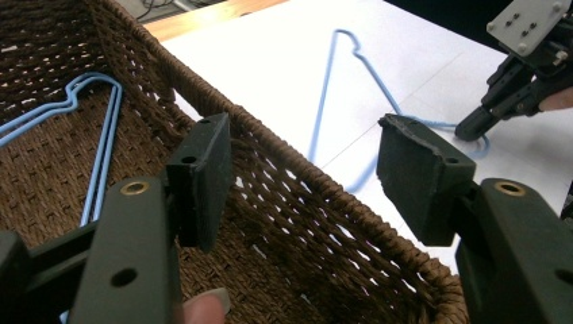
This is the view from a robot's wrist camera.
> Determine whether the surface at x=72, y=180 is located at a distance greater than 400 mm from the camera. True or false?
false
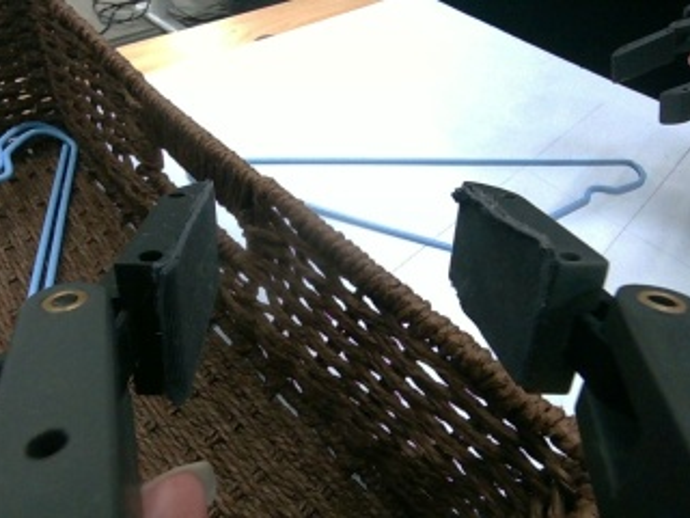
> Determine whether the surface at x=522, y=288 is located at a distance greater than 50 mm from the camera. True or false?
true
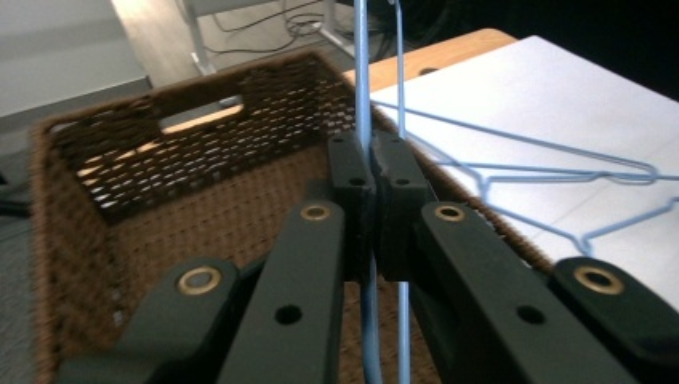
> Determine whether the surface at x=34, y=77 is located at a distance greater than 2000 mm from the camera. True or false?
false
